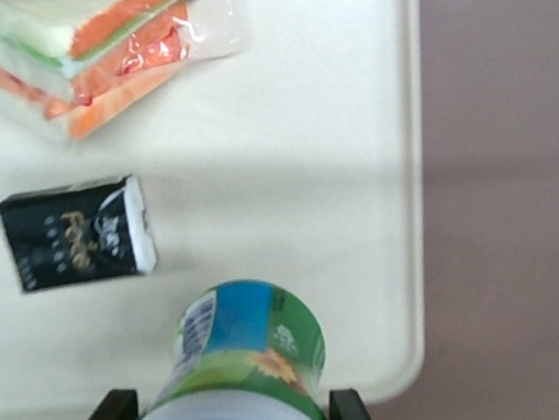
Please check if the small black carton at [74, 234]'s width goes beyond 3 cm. yes
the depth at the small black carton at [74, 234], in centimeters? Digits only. 31.3
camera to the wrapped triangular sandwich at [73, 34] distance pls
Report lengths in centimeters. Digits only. 22.5
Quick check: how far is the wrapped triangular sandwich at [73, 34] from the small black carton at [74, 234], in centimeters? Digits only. 12.3
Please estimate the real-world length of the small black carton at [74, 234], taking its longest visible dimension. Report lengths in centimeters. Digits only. 7.6
